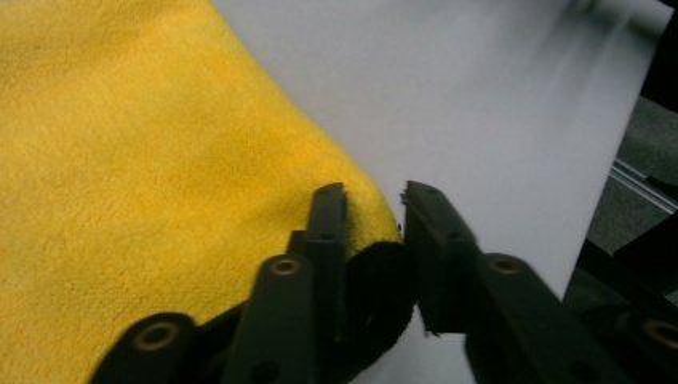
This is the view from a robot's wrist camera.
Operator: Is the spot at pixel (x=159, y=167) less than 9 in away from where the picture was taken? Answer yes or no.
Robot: Yes.
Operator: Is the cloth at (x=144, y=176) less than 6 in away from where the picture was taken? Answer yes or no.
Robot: Yes.
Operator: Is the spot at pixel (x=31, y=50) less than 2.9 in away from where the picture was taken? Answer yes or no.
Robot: No.
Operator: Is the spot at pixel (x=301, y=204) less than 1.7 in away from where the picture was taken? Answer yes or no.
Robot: No.
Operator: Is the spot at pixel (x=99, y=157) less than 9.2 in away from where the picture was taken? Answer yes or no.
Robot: Yes.
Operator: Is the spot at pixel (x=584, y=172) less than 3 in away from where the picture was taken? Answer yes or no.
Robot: No.
